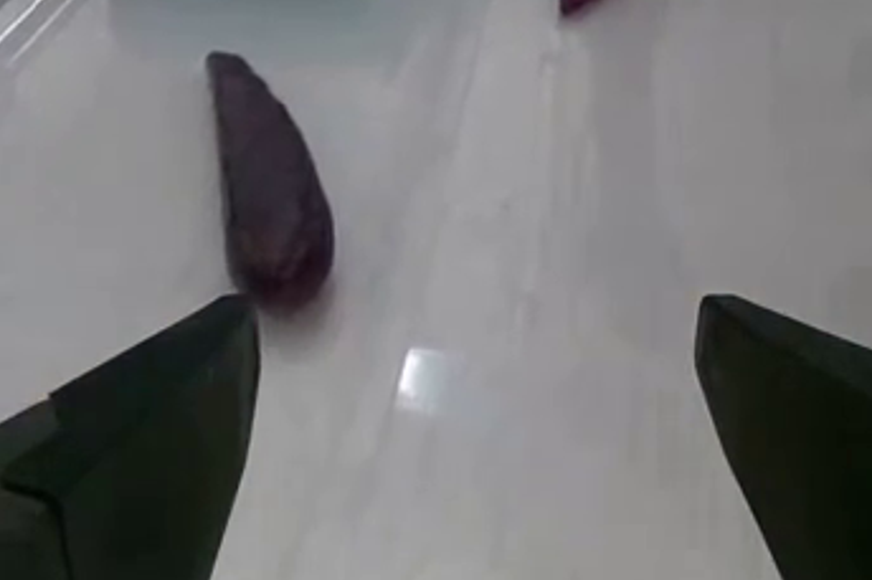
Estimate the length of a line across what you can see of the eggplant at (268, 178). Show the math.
Actual size ≈ 3.6 cm
Endpoints: (222, 184), (315, 173)
Size in pixels = √((315 − 222)² + (184 − 173)²) = 94 px
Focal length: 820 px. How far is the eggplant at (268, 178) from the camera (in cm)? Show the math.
Depth = focal length × actual size ÷ size in pixels = 820 × 3.6 ÷ 94 = 31.4 cm
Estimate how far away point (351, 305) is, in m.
0.31
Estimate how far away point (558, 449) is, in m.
0.27
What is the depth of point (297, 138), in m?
0.33
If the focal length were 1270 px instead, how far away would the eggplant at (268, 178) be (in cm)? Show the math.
Depth = focal length × actual size ÷ size in pixels = 1270 × 3.6 ÷ 94 = 48.6 cm
